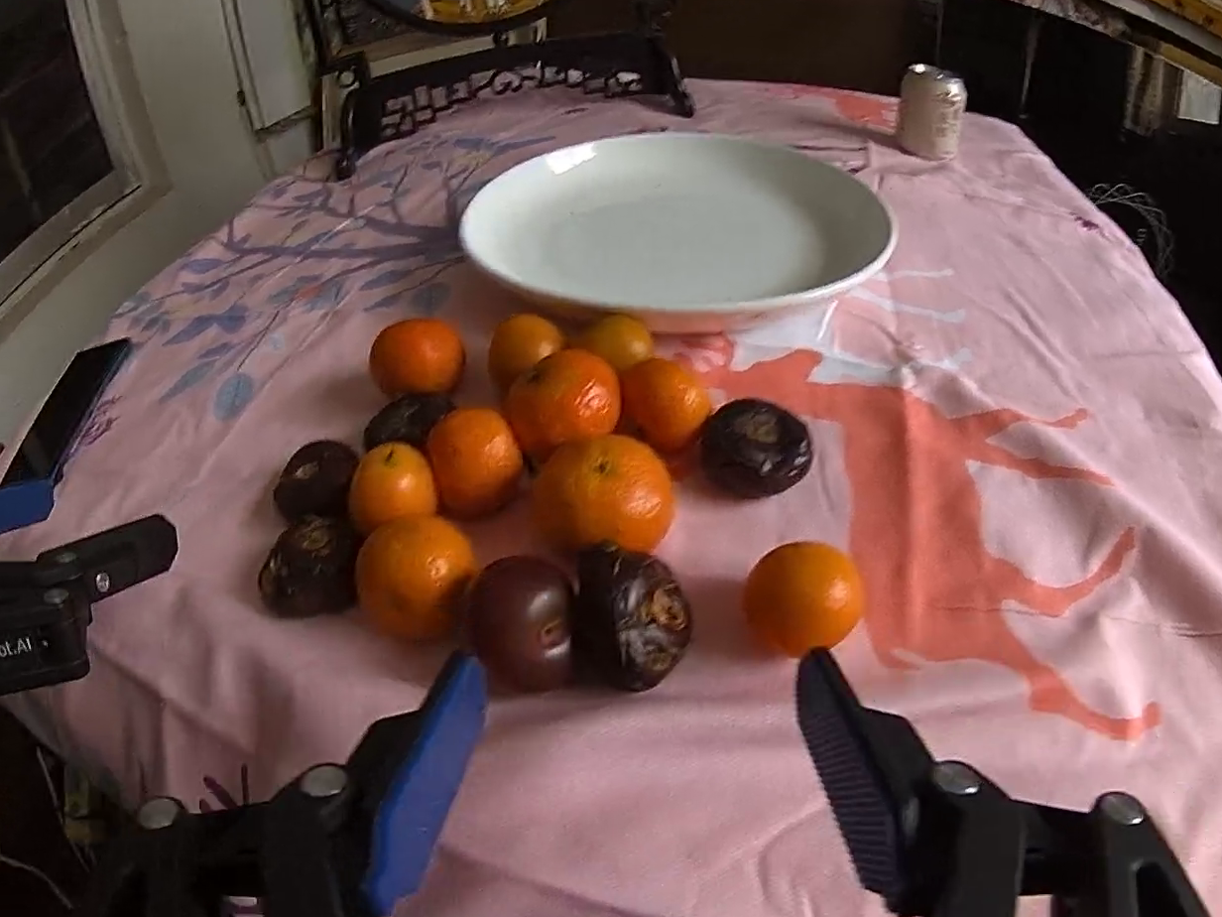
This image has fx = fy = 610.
Taking the drink can at (933, 100) as the fixed target, in which direction, right or left, must the orange at (597, 489) travel within the frame? right
If the drink can at (933, 100) were picked up and set down at the smooth dark red fruit at (520, 601), which way would it have moved across the image: left or right? left
From the camera's view, to reach the white plate at (669, 229), which way must the drink can at (933, 100) travel horizontally? left
Ignoring left and right, is the white plate at (669, 229) up or down from the orange at (597, 489) in the picture? up
To drag the smooth dark red fruit at (520, 601) across to the white plate at (669, 229), does it go up or down in the image? up
quick depth q: does the smooth dark red fruit at (520, 601) need to go farther from the cam or closer to the cam to get to the white plate at (669, 229)? farther
